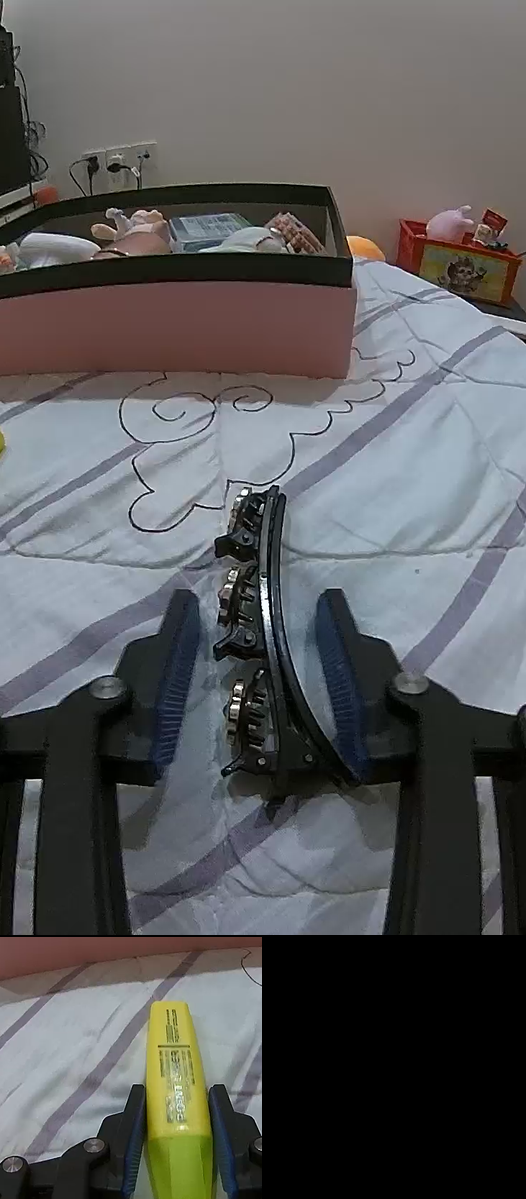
How far is the striped bedspread @ x=4, y=1051 from where the picture was taken? A rough figure will do. -> ~0.14 m
Estimate how far from the lens the highlighter @ x=177, y=1098 is. A rough figure will do. -> ~0.11 m
Between the point at x=120, y=1062 and the point at x=49, y=965, which is nearer the lens? -> The point at x=120, y=1062
Please identify which of the point at x=49, y=1132 and the point at x=246, y=1119 is nearest the camera. -> The point at x=246, y=1119
